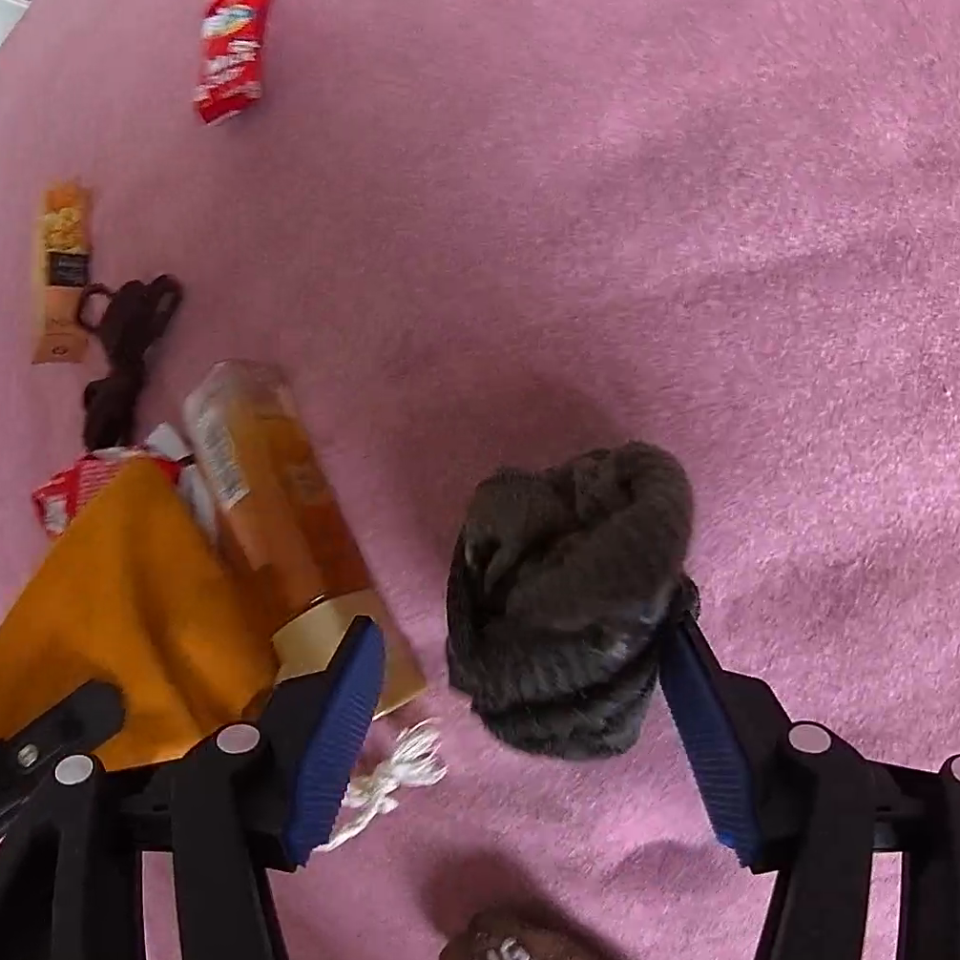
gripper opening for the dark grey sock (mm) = 42
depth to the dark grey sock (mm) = 105
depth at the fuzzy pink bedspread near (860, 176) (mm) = 110
